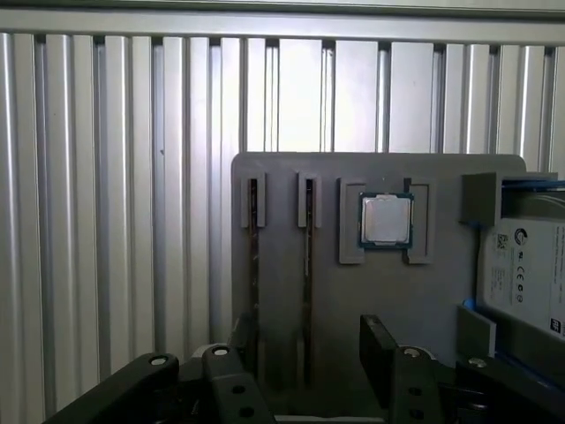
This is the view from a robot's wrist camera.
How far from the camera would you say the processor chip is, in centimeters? 22.9cm
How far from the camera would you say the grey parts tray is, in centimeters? 24.4cm
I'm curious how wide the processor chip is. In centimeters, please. 3.5cm
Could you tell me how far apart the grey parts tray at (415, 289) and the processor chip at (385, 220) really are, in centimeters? 5.7cm
